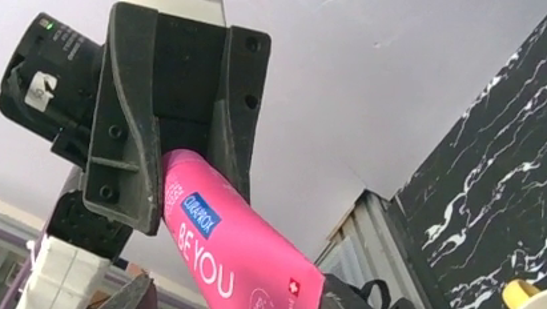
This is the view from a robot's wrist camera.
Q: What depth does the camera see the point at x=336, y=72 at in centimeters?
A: roughly 75.4 cm
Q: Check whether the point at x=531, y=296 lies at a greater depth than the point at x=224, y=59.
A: yes
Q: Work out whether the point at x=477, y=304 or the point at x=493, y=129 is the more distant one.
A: the point at x=493, y=129
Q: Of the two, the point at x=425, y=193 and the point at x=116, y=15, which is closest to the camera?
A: the point at x=116, y=15
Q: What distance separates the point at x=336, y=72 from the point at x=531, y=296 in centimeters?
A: roughly 45.8 cm
